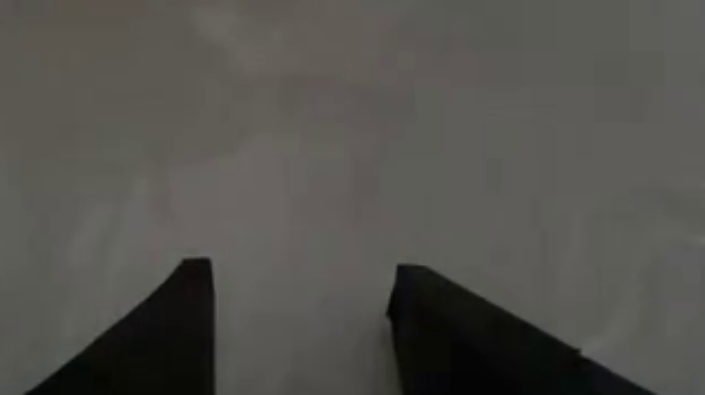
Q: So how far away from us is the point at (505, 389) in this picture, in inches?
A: I'd say 2.9 in.
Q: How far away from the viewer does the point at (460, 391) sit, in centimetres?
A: It's about 8.4 cm away.
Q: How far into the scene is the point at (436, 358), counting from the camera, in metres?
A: That's 0.090 m.
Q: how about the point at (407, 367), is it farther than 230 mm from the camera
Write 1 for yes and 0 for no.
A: 0
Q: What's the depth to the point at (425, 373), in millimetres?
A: It's about 94 mm away.
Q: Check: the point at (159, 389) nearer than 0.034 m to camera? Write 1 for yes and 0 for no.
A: 0
